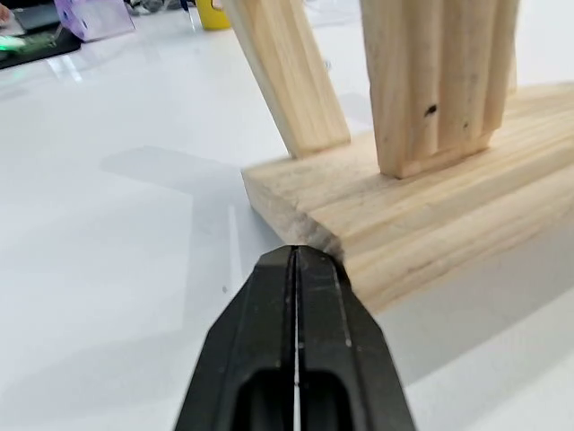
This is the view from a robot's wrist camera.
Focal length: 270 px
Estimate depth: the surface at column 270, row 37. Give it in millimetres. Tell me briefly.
130 mm from the camera.

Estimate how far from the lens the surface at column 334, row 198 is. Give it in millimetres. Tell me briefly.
The depth is 97 mm.

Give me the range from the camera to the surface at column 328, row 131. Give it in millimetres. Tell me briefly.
It's about 151 mm away.

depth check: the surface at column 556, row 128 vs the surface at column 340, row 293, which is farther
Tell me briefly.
The surface at column 556, row 128 is the farther one.

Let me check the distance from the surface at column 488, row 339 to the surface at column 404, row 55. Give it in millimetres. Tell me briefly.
Roughly 124 mm.

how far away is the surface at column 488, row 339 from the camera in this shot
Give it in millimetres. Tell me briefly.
The depth is 124 mm.

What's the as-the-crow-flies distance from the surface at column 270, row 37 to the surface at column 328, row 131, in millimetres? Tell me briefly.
They're about 52 mm apart.

